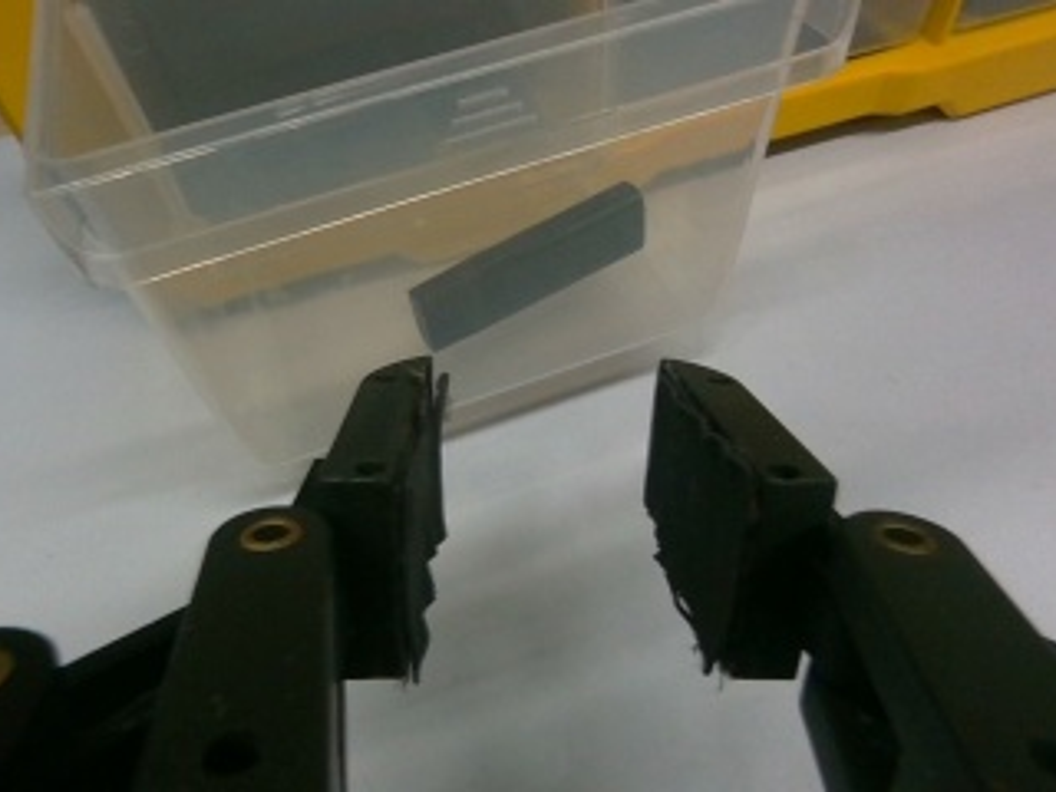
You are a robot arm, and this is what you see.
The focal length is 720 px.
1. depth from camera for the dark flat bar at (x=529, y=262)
13.9 cm.
